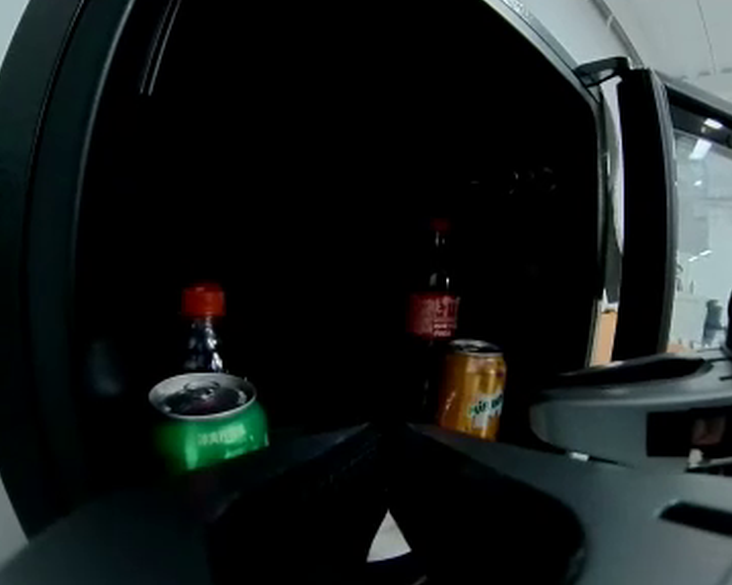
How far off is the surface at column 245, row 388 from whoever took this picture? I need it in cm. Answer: 15.7 centimeters
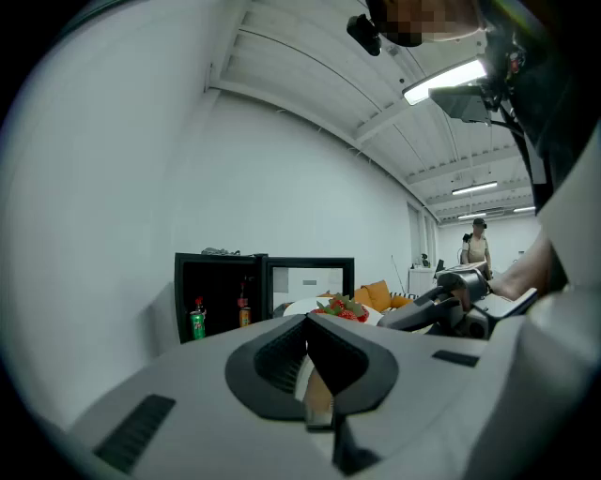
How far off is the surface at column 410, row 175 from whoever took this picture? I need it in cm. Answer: 258.9 centimeters
